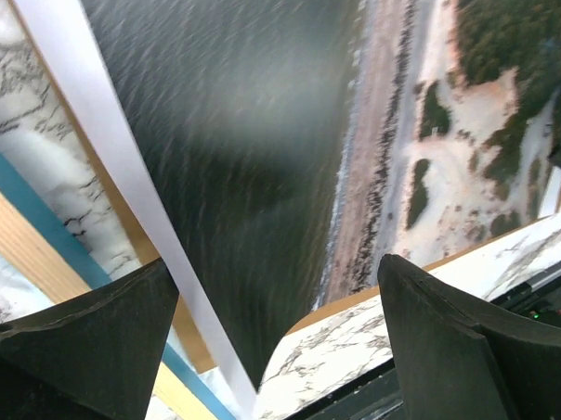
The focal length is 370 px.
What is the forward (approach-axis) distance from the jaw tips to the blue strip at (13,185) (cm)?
0.8 centimetres
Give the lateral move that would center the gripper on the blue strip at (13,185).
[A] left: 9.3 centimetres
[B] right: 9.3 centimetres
[A]
